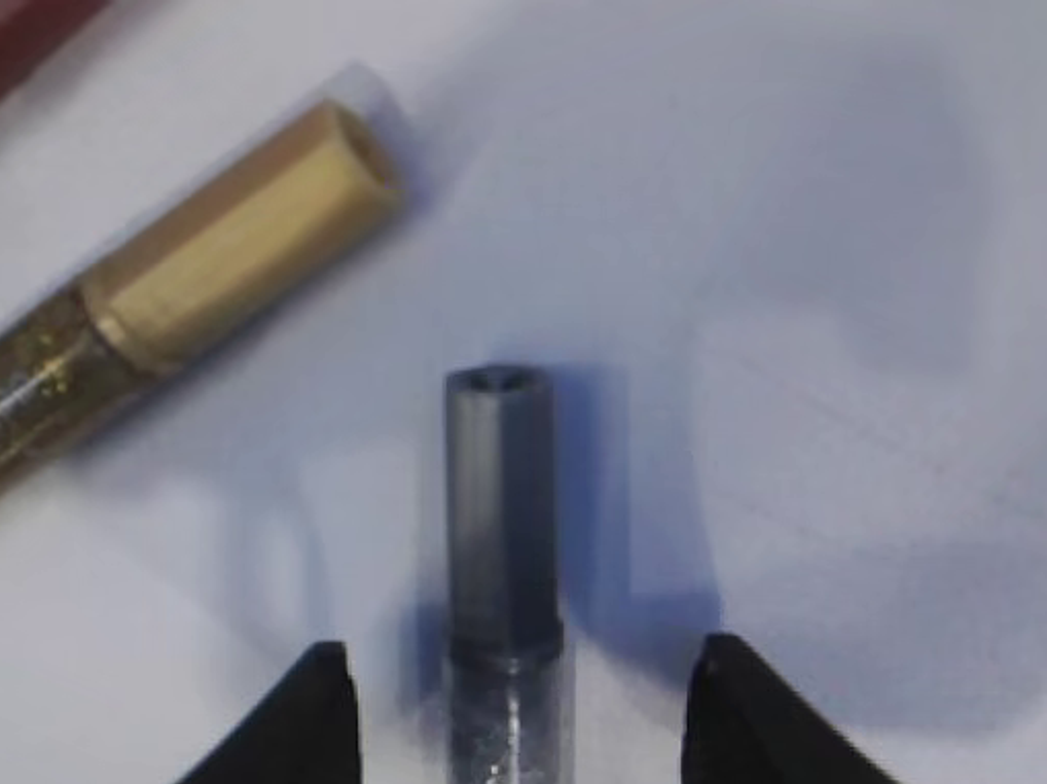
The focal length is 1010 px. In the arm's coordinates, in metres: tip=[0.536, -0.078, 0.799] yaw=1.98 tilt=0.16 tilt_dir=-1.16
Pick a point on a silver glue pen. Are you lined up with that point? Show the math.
Silver glue pen: pixel (502, 620)
Where the gripper would land: (515, 666)
Gap right in the image ≈ -0.001 m
Gap up in the image ≈ 0.011 m
Image right, in the arm's axes = (cos(yaw), sin(yaw)) = (cos(1.98), sin(1.98)) = (-0.398, 0.917)
Image up, in the arm's axes = (-sin(yaw), cos(yaw)) = (-0.917, -0.398)
Move = gap right × image right + gap up × image up = -0.001 × (-0.398, 0.917) + 0.011 × (-0.917, -0.398) = (-0.010, -0.005) m
Goal = tip + move = (0.536, -0.078) + (-0.010, -0.005) = (0.526, -0.083) m
Distance to move = √((-0.010)² + (-0.005)²) = 0.011 m
Lined up (within 0.02 m)? 0.011 < 0.02, so yes
